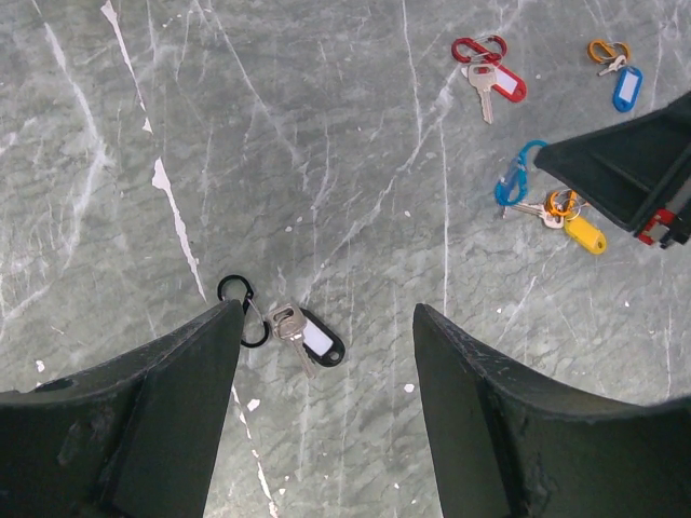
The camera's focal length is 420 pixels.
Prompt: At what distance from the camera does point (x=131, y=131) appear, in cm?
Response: ~28.1 cm

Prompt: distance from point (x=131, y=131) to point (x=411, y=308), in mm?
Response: ~233 mm

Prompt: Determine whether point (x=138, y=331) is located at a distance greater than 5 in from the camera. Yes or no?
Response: yes

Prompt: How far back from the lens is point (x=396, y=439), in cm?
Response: ~30.3 cm

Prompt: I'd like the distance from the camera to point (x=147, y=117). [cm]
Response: ~28.5 cm

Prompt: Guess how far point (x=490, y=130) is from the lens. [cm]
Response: ~36.1 cm

